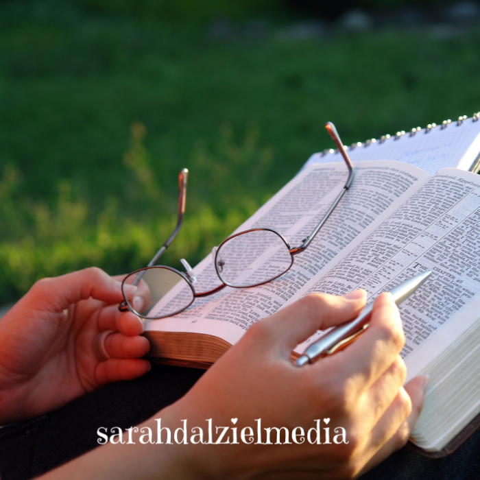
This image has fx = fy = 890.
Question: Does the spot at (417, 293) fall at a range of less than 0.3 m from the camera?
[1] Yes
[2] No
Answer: 2

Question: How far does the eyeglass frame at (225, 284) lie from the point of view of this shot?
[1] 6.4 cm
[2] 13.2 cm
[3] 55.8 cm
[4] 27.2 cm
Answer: 3

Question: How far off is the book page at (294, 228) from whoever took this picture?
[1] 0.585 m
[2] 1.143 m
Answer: 1

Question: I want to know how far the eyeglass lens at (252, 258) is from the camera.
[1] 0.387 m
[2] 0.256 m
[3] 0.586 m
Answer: 3

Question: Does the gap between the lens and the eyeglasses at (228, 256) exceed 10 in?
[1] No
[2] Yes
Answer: 2

